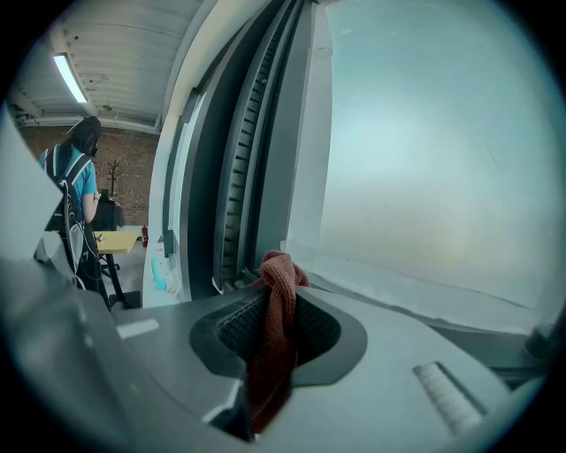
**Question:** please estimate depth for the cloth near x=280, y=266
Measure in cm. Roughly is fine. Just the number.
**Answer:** 10

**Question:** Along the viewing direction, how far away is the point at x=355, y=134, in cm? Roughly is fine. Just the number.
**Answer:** 12

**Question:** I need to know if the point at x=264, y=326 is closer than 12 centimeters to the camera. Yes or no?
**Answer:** Yes

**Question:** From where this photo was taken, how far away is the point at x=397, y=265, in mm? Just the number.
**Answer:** 99

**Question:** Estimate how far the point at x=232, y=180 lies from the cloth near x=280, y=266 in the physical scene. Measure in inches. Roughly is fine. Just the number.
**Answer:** 4

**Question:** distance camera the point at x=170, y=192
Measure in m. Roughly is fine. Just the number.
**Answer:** 1.32

